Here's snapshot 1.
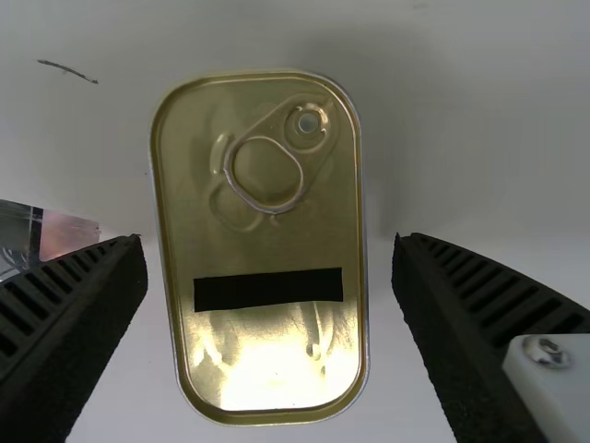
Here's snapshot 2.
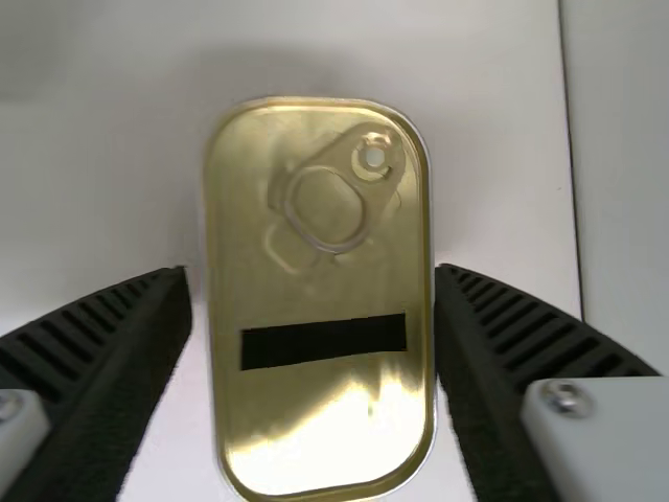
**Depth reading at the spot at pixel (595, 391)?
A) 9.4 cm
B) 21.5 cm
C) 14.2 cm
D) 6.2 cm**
D

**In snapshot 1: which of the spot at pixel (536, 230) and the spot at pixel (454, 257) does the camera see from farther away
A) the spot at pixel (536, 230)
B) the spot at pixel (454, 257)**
A

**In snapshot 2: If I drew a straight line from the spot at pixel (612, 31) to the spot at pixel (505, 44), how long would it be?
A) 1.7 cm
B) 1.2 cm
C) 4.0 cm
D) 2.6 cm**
C

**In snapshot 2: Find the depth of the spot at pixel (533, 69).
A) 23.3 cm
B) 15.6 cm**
B

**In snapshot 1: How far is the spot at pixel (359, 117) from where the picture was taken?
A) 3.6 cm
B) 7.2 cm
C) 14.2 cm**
C

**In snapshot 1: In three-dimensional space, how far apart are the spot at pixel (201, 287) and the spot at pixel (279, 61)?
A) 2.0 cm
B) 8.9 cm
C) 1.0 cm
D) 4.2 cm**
B

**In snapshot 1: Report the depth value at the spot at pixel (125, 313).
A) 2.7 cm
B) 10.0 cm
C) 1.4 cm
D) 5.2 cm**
B

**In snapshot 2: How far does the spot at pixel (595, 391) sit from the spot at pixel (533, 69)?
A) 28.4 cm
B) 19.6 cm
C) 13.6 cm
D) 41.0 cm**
C

